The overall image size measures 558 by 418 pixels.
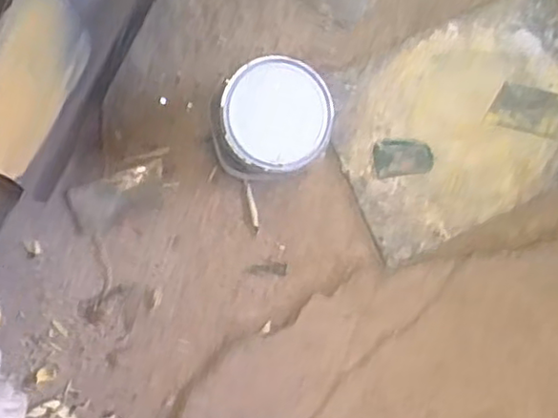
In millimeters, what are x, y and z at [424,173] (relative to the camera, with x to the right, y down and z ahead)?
(238, -58, 1079)

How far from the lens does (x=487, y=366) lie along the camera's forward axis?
108.2 cm

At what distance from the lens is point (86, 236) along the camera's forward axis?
3.290ft

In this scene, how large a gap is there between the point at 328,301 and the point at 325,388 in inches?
5.53

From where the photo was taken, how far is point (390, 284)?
3.511 ft

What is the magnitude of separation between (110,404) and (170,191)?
346 mm

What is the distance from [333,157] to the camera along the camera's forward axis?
105.3cm

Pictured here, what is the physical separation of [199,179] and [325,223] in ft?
0.70

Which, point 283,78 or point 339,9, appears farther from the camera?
point 339,9

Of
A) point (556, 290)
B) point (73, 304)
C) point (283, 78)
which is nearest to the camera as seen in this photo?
point (283, 78)

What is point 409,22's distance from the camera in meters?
1.10

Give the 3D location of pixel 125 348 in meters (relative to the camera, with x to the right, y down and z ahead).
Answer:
(-0.240, 0.219, 1.013)

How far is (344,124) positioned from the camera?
3.499 ft

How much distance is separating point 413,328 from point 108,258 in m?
0.50

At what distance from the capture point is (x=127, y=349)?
101.4 cm

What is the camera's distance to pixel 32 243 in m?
0.98

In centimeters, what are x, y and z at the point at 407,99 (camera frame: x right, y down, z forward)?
(21.0, -17.7, 108.3)

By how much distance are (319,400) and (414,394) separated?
161 millimetres

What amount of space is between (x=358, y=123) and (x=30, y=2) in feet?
2.59

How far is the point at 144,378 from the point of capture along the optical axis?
1.02 metres

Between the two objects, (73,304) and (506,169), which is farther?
(506,169)

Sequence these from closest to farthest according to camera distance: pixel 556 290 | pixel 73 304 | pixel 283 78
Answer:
1. pixel 283 78
2. pixel 73 304
3. pixel 556 290

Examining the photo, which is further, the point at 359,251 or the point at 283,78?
the point at 359,251
